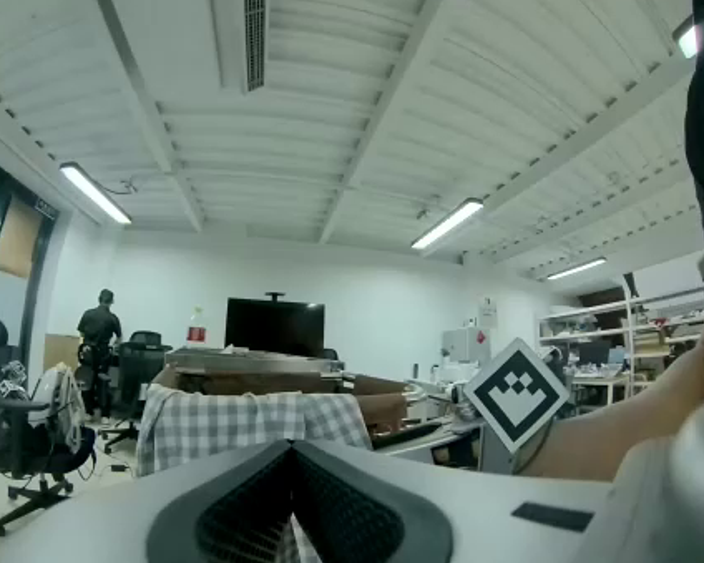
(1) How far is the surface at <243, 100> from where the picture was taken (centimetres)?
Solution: About 165 centimetres from the camera.
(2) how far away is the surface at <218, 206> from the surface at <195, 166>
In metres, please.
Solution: roughly 0.84 metres
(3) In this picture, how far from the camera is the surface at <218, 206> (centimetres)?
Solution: It's 306 centimetres away.
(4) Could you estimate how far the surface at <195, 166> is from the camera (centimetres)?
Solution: Around 226 centimetres.
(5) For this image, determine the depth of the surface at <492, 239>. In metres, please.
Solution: It's 4.07 metres away.
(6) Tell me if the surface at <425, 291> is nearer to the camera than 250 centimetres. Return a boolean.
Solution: False
